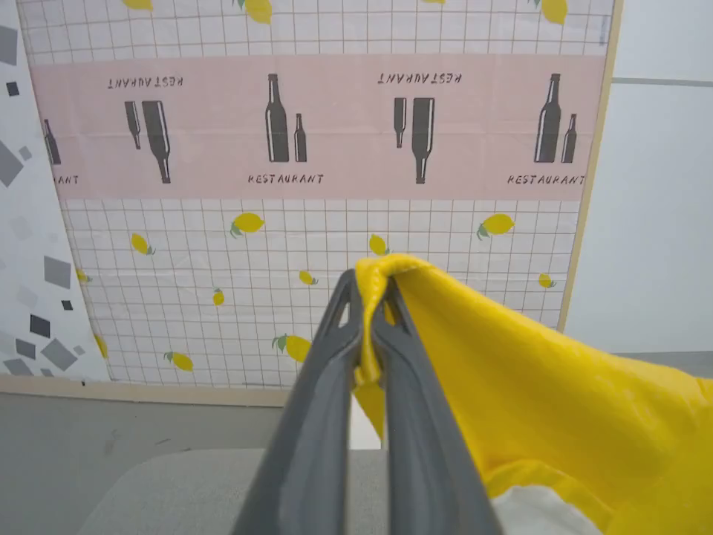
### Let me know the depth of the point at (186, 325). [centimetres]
About 97.4 cm from the camera.

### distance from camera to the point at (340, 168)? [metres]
The point at (340, 168) sits about 0.808 m away.

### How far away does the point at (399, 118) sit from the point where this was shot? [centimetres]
That's 76.8 cm.

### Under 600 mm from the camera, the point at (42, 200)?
Nope

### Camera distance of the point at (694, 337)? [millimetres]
It's 1146 mm away.

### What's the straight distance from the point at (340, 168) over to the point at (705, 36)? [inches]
38.1 in or so.

